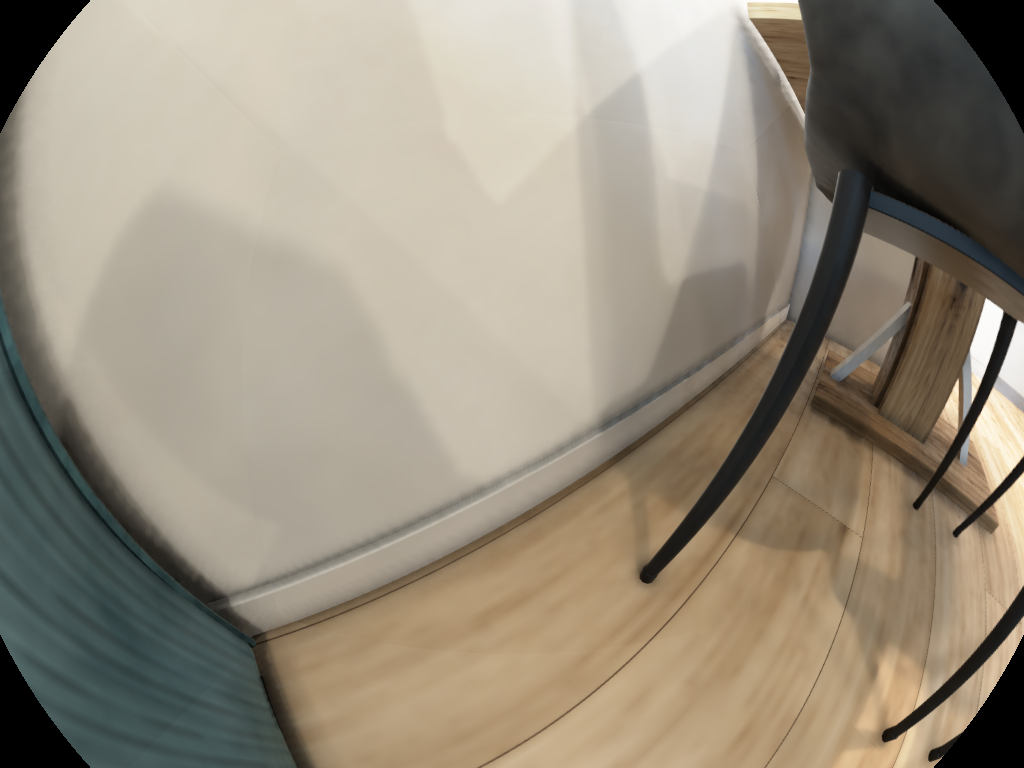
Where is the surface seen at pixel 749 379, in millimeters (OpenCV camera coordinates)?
(549, -10, 664)

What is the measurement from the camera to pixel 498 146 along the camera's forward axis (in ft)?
0.630

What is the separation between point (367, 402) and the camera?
22.3 centimetres

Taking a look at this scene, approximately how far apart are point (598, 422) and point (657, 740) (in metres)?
0.370

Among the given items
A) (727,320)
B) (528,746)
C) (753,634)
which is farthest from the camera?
(727,320)

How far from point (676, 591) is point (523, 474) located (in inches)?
8.54

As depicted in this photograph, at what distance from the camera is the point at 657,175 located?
0.960 ft

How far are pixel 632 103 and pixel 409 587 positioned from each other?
0.527 metres

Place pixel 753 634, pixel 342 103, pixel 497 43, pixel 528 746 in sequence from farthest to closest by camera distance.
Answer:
1. pixel 753 634
2. pixel 528 746
3. pixel 497 43
4. pixel 342 103

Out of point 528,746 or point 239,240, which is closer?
point 239,240

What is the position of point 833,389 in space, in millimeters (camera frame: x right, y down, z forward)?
(760, 13, 560)

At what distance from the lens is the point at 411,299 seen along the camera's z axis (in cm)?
21.0

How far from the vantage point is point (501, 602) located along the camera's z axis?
296mm

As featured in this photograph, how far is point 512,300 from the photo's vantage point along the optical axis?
10.23 inches

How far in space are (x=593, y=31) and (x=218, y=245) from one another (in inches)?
12.49

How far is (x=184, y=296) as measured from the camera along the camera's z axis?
120 mm

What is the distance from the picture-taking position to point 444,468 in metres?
0.296

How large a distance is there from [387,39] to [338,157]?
0.081 metres

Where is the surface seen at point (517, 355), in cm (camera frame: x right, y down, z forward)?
(0.5, -2.4, 28.9)

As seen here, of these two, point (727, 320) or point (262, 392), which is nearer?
point (262, 392)

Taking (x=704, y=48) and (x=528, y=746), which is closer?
(x=528, y=746)

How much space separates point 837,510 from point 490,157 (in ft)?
2.098

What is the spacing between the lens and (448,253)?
0.211 m
